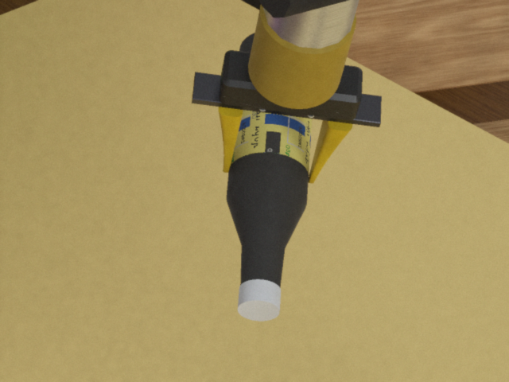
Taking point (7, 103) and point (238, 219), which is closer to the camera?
point (238, 219)

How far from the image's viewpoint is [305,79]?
1.132 metres

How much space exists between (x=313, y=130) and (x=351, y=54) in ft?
1.679

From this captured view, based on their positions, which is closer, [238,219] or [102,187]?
[238,219]

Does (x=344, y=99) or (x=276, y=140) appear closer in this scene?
(x=344, y=99)

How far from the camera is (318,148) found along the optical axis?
49.01 inches

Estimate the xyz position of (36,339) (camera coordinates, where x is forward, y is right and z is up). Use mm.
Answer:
(1466, -185, -126)

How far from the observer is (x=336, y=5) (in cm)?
107.2

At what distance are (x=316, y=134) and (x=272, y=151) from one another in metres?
0.456

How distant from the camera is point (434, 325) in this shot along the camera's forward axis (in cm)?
145.2

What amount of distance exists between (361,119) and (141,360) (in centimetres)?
34.6

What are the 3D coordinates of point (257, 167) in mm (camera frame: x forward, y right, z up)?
(1256, 2, 17)

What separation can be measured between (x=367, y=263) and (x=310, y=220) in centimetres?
8.7

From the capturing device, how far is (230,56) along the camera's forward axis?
1180 millimetres

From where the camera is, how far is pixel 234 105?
1.188m

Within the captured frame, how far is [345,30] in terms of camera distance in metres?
1.109

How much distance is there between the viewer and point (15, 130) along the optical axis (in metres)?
1.753
